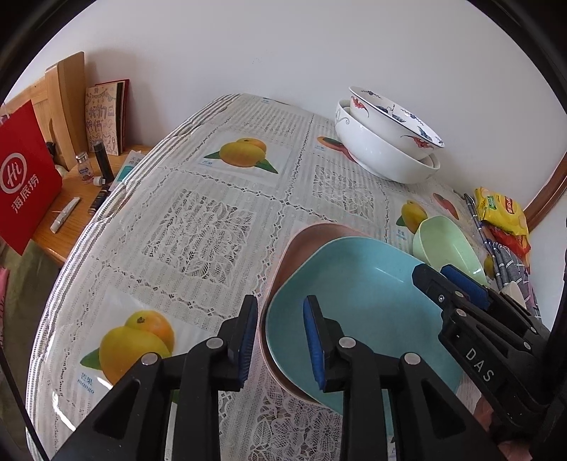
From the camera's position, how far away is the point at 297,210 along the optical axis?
215 millimetres

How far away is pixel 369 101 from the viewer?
0.31 m

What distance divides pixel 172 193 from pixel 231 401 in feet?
0.61

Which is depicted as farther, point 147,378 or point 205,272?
point 205,272

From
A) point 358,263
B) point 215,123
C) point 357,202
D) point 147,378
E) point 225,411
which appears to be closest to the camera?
point 147,378

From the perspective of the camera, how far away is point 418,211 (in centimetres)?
26.8

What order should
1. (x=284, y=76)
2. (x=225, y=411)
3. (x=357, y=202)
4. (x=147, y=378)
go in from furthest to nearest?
(x=284, y=76) > (x=357, y=202) > (x=225, y=411) > (x=147, y=378)

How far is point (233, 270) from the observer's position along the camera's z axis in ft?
0.54

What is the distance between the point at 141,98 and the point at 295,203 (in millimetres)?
519

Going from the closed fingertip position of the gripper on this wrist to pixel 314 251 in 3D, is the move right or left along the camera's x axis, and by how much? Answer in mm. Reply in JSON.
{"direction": "right", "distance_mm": 27}

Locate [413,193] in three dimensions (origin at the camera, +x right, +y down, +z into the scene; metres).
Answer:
(0.224, -0.090, 0.309)

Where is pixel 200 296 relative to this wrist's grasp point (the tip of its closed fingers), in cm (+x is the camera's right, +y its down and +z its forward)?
(-5.7, 0.1, 1.7)

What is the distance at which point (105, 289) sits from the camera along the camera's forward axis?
126 millimetres

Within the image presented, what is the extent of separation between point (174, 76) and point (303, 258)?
1.647 ft

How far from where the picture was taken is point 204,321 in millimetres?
138

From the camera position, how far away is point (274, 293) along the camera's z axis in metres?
0.13

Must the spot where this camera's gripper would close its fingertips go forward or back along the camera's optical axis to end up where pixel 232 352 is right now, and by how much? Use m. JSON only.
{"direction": "back", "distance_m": 0.059}

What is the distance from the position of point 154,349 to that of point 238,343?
3.37 inches

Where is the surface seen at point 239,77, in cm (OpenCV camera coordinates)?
(-8.4, -34.8, 34.2)

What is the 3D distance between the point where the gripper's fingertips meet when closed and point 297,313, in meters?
0.01

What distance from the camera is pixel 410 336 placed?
0.14 m

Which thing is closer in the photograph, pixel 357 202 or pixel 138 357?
pixel 138 357

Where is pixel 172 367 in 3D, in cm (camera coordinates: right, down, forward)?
(-3.9, 4.3, 6.3)

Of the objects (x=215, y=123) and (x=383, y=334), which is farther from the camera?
(x=215, y=123)

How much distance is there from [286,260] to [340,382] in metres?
0.10

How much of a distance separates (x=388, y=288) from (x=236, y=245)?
13.3 centimetres

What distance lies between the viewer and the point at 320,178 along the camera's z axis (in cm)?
25.5
